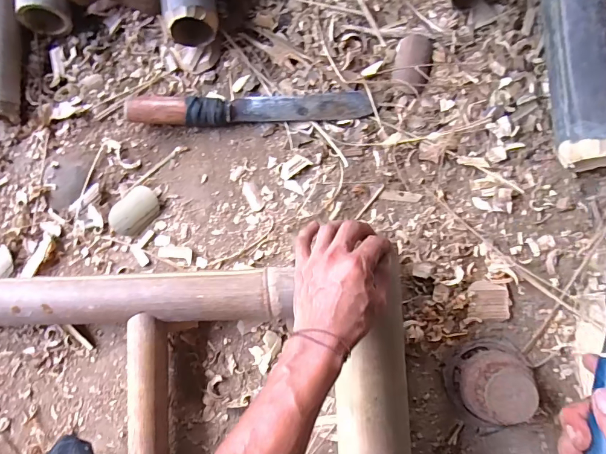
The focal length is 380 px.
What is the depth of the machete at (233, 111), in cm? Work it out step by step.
Edge pixels: (124, 113), (372, 106)
Actual size: about 33.1 cm
Size in the image = sqrt((372 - 124)^2 + (113 - 106)^2) = 248 px
Depth = focal length * actual size / size in the image = 380 * 33.1 / 248 = 50.7 cm
